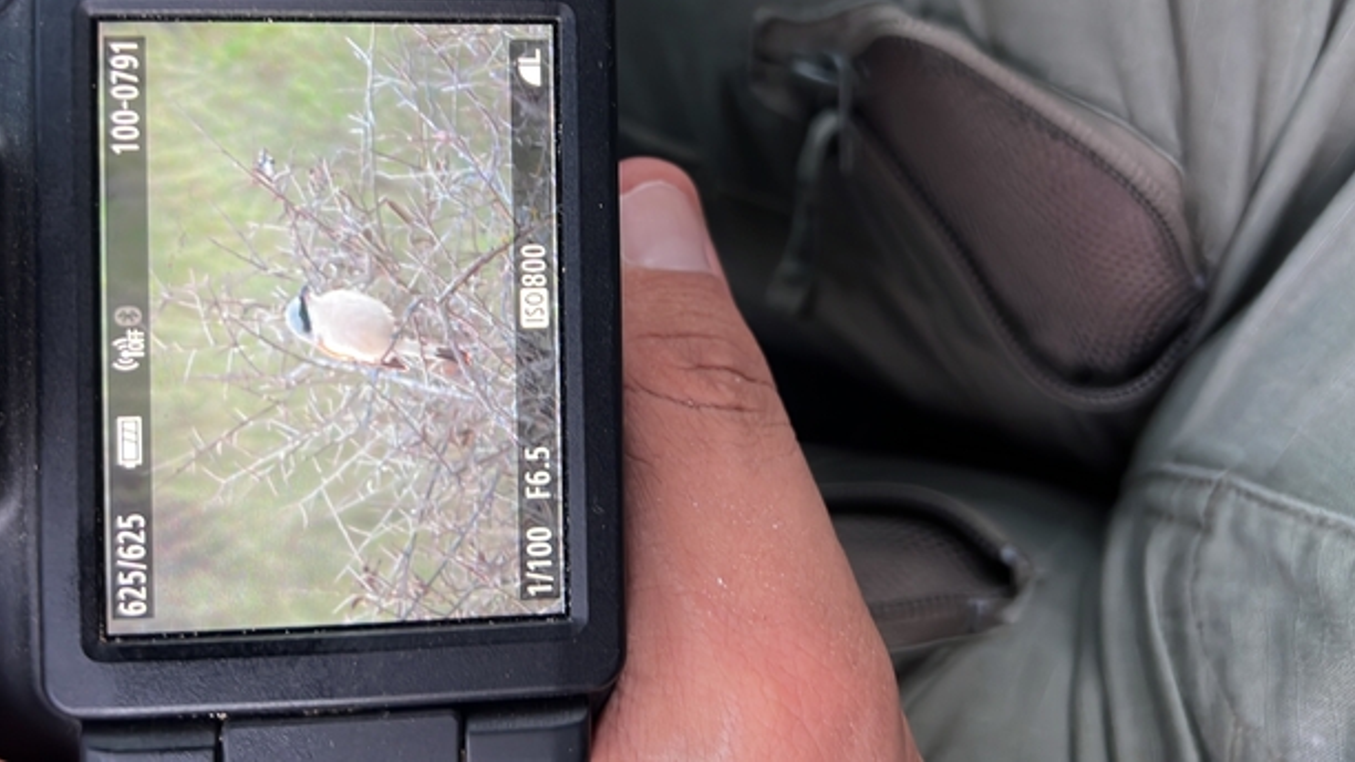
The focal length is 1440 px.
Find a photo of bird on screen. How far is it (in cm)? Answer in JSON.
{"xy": [333, 320], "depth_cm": 14.4}
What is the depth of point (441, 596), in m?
0.146
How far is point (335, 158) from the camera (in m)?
0.144
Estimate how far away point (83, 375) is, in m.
0.141
